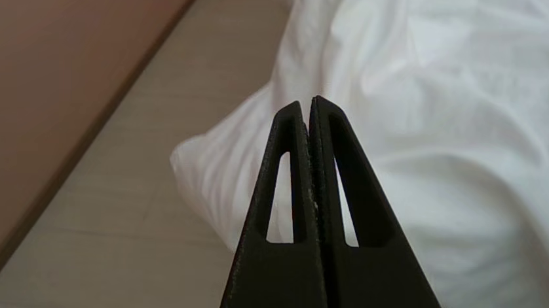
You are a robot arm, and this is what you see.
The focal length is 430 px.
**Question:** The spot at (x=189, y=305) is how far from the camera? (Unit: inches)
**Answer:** 33.8 inches

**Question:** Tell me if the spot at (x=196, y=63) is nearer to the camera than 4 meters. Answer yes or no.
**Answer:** yes

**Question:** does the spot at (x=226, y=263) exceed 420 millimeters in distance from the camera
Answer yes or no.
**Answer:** yes

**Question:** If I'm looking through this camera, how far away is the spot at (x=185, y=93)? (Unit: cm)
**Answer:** 142.9 centimeters

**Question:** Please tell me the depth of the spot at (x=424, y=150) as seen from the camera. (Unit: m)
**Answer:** 0.265 meters

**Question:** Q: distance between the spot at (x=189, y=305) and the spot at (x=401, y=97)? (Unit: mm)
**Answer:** 721 millimeters

